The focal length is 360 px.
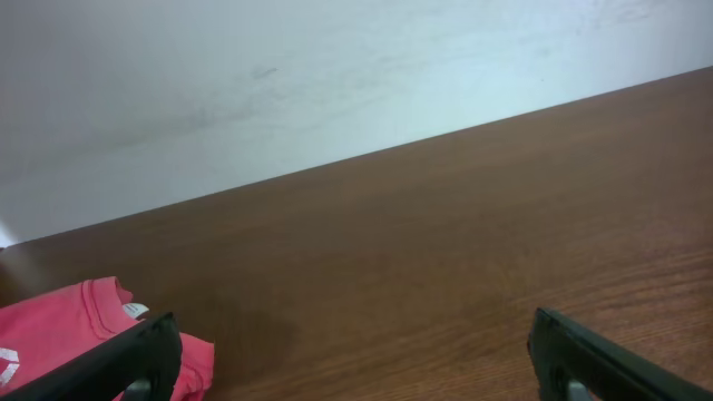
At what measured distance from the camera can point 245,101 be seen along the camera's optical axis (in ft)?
1.84

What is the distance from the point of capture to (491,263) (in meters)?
0.34

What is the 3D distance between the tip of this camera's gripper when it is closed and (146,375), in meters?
0.05

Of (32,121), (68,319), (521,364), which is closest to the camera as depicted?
(521,364)

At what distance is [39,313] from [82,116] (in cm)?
37.7

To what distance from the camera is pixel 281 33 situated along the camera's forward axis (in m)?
0.52

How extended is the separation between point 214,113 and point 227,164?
0.09m

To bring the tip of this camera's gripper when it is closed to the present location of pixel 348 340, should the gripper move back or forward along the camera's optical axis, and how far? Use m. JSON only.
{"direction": "forward", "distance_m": 0.207}

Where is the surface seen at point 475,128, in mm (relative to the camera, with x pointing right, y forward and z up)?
(203, 623, 126)

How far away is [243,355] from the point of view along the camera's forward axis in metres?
0.31

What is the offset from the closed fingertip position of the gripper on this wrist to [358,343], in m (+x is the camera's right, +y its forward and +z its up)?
(0.001, 0.201, -0.083)

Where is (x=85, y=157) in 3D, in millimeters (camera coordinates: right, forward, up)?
(-432, 568, 70)

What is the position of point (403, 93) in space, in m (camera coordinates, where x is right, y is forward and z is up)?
(0.075, 0.591, 0.178)

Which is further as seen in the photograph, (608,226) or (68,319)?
(608,226)

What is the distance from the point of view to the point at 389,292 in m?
0.34

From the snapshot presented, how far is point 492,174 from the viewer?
482mm

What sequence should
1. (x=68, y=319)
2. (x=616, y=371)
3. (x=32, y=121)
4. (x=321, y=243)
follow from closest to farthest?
1. (x=616, y=371)
2. (x=68, y=319)
3. (x=321, y=243)
4. (x=32, y=121)

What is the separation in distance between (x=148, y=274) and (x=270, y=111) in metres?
0.29

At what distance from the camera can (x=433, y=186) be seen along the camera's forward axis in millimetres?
486

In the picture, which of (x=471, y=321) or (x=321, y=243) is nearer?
(x=471, y=321)

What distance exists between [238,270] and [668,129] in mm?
590

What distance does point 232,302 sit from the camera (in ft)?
1.22

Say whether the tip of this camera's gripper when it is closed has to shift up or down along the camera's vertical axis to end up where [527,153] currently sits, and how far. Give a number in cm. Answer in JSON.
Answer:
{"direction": "up", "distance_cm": 10.2}

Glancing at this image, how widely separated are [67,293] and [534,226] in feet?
1.42

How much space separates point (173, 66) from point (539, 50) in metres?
0.57

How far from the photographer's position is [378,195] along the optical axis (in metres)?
0.50

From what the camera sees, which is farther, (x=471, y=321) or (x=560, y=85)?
(x=560, y=85)
